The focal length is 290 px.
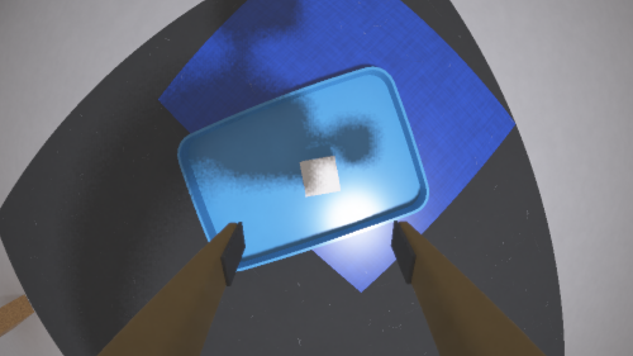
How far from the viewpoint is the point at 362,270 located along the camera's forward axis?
299 mm

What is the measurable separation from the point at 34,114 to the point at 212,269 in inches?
64.36

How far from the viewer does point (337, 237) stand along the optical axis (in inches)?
10.80

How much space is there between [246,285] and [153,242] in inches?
4.86

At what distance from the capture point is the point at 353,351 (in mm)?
311

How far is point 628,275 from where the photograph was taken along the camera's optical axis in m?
0.942

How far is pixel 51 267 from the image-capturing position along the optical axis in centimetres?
31.7

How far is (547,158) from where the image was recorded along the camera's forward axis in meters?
0.908

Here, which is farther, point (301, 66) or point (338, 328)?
point (338, 328)

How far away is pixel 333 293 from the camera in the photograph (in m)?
0.304

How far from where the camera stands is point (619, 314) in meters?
0.967

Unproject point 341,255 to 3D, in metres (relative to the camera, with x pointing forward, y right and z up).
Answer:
(0.298, 0.026, -0.081)

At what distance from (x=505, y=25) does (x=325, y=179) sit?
1124mm

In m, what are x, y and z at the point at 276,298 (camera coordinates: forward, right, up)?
(0.306, -0.045, -0.135)

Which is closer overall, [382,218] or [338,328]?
[382,218]

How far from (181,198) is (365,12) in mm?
283

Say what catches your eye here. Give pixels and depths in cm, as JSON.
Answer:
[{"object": "block", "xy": [319, 176], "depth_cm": 25.7}, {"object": "tray", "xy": [290, 132], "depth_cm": 28.5}]
